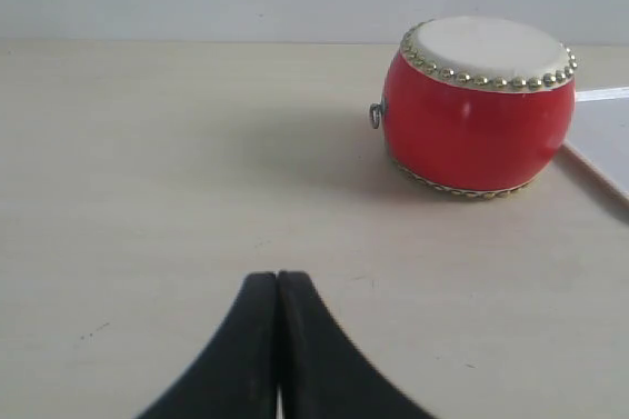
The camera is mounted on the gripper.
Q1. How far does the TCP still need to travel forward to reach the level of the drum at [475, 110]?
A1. ~25.9 centimetres

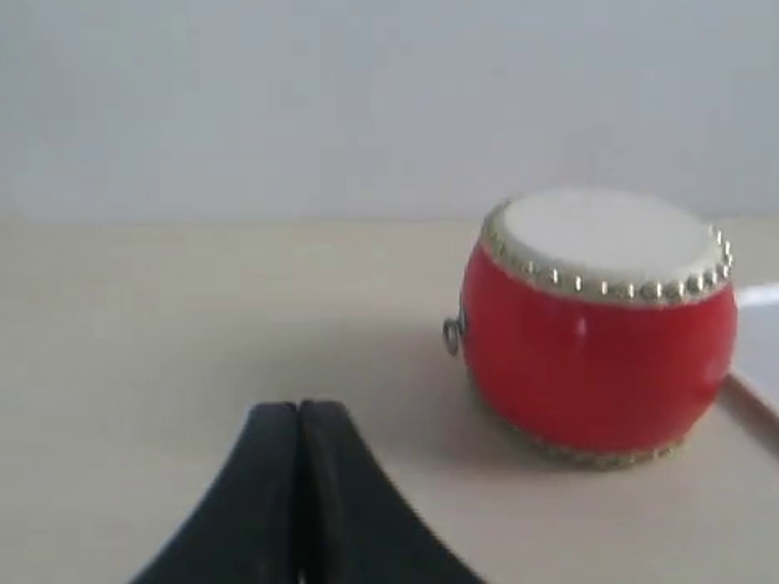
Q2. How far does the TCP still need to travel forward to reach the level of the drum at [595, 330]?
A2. ~24.8 centimetres

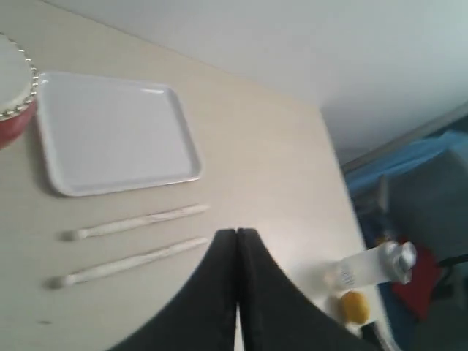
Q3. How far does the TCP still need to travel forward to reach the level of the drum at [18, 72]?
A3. ~29.3 centimetres

